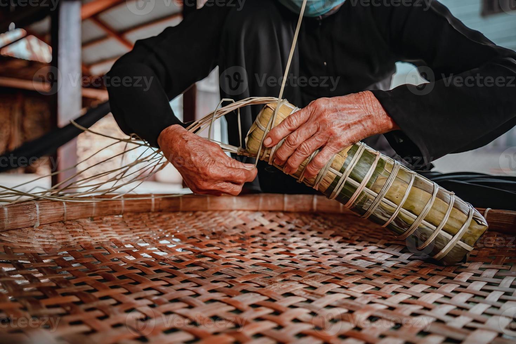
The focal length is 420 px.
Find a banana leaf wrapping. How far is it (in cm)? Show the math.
Pixel: (384, 195)
Edge pixels: (253, 123), (475, 243)
Apparent span = sqrt((475 - 253)^2 + (243 - 123)^2) = 252 px
Real span ≈ 37.0 cm
Distance from the camera = focal length * real span / apparent span = 420 * 37.0 / 252 = 61.7 cm
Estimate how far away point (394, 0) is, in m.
0.837
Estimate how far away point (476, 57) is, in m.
0.732
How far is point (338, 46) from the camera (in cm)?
91.0
